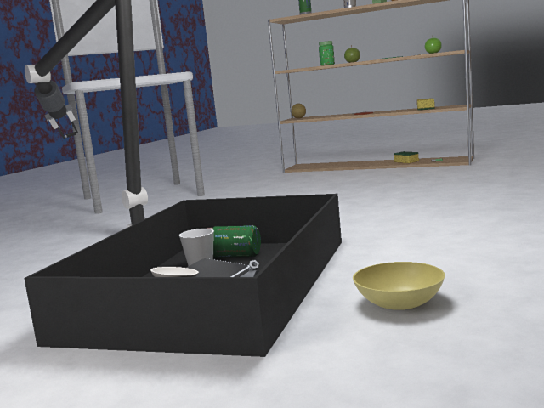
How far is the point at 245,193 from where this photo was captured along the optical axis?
2.226m

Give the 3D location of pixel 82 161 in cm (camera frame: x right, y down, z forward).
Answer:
(-77.0, -17.5, 244.1)

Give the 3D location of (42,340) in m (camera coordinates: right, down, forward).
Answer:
(-0.378, 0.225, 0.988)

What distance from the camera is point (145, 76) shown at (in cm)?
211.3

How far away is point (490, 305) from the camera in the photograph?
3.190 feet

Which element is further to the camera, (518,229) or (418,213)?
(418,213)

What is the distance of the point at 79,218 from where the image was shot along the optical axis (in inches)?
81.29

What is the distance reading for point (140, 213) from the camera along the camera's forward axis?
1.697 meters

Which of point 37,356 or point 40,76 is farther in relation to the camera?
point 40,76

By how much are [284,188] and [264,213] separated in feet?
2.591

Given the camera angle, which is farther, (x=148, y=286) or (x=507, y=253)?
(x=507, y=253)

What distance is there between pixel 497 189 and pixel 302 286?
1.021 meters

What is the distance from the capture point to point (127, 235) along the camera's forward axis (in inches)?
49.57

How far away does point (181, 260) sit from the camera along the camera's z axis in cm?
140.9

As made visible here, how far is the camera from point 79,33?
1.601m

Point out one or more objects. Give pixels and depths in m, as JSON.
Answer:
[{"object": "jar", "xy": [236, 241], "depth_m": 1.349}, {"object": "bowl", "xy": [399, 281], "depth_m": 1.075}, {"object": "cup", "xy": [197, 245], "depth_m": 1.303}]

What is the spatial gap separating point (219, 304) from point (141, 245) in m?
0.489

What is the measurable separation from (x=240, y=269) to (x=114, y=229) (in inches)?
36.96
